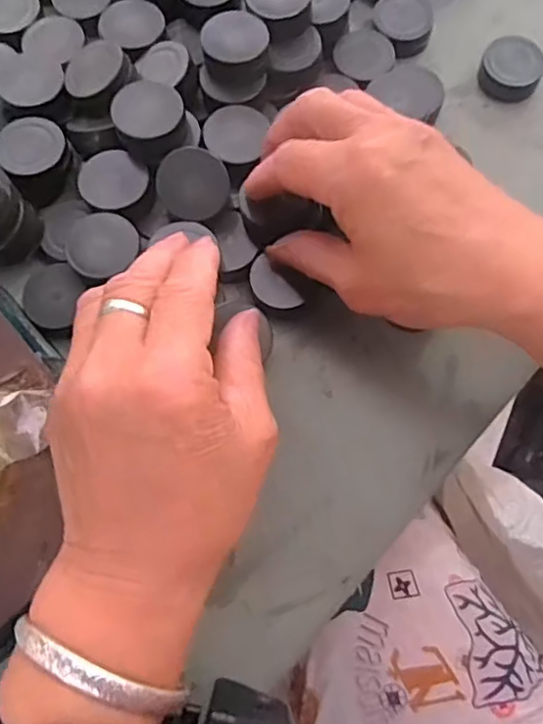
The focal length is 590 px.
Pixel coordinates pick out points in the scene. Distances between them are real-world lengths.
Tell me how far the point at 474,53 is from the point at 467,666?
13.00 inches

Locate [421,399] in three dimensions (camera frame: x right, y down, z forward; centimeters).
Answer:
(7.2, 1.8, 27.4)

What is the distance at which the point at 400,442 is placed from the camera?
267 millimetres

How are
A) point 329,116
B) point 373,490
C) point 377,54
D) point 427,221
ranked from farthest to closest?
point 377,54, point 373,490, point 329,116, point 427,221

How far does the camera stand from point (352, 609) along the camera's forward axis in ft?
0.981

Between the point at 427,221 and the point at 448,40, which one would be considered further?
the point at 448,40

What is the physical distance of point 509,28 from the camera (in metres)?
0.337

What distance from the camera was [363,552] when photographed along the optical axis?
0.253m

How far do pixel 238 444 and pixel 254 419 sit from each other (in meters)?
0.016

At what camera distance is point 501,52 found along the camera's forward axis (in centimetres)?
31.4

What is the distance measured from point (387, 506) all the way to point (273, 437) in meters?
0.075

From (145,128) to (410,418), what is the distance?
182mm

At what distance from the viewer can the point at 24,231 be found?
0.294 metres

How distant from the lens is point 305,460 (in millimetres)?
269

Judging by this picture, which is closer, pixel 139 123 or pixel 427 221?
pixel 427 221

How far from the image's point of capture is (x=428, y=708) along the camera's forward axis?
287mm

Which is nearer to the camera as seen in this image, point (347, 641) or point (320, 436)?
point (320, 436)

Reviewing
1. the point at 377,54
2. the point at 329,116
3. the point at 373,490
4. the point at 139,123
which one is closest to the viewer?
the point at 329,116

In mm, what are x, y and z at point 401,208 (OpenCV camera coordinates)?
(47, -54, 208)

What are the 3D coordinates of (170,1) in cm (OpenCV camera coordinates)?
(-5.1, -18.9, 32.5)

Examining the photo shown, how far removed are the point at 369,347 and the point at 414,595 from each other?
0.130 m

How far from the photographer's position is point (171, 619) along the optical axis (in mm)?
189

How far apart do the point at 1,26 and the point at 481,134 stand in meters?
0.267
